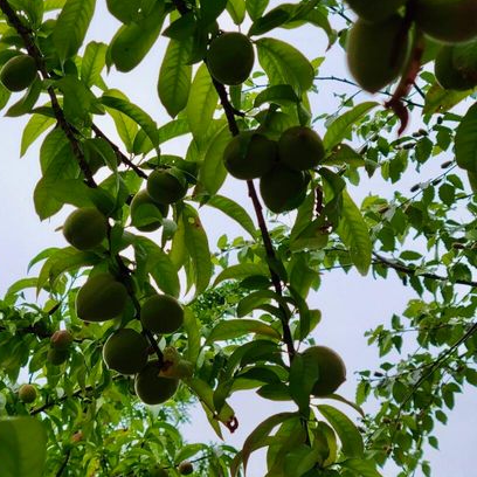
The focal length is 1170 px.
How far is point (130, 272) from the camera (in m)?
1.025
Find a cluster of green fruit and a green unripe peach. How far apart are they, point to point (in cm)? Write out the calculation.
Cluster of green fruit: pixel (276, 164), depth ≈ 92.2 cm
Green unripe peach: pixel (378, 52), depth ≈ 67.9 cm
Gap in the image plane ≈ 5.3 cm
Depth gap = 92.2 - 67.9 = 24.3 cm
Total distance = √(gap in the image plane² + depth gap²) = √(5.3² + 24.3²) = 24.9 cm
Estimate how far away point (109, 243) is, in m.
0.984
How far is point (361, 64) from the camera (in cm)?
69.3
